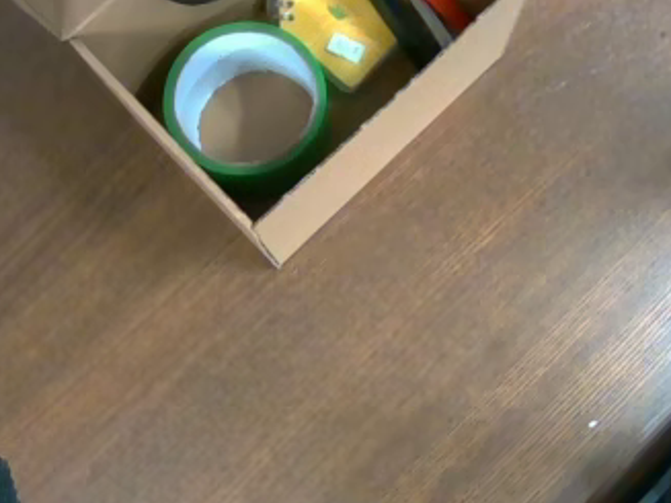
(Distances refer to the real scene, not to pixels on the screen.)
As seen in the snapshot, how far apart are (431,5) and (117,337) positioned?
269mm

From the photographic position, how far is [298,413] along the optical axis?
1.258 feet

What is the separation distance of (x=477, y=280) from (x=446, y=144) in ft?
0.280

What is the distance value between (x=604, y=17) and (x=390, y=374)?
26.2cm

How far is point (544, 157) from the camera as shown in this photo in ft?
1.323

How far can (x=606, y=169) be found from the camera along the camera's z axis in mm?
400

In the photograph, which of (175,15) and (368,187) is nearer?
(175,15)

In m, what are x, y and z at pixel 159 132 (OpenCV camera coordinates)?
(-0.083, -0.056, 0.315)

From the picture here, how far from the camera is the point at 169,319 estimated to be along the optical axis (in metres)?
0.396

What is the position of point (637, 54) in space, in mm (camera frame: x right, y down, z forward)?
(190, -124, 412)

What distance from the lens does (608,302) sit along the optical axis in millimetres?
386

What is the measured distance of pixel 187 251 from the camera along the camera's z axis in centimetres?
40.3

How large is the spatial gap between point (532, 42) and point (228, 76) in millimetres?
191

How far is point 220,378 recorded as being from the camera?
389mm

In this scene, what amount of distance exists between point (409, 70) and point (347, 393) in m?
0.198

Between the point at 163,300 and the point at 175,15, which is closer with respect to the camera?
the point at 175,15

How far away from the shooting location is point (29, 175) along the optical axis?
41.7 centimetres

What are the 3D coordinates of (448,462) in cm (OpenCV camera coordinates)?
(6.4, 11.9, 37.5)

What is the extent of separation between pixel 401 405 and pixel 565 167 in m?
0.174

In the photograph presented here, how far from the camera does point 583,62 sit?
16.25 inches

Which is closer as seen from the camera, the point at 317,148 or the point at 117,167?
the point at 317,148
